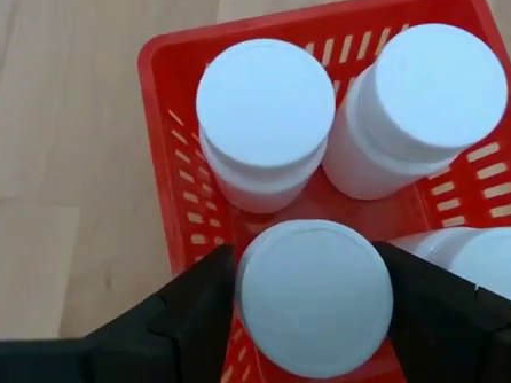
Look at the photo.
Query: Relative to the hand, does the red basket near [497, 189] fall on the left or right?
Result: Right.
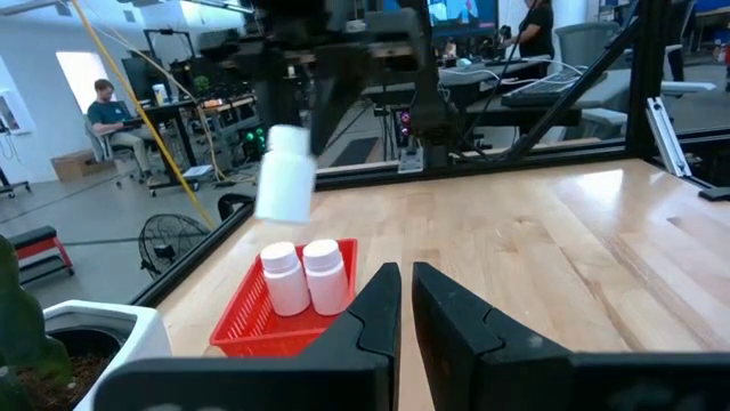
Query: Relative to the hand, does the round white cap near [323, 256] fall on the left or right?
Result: Left.
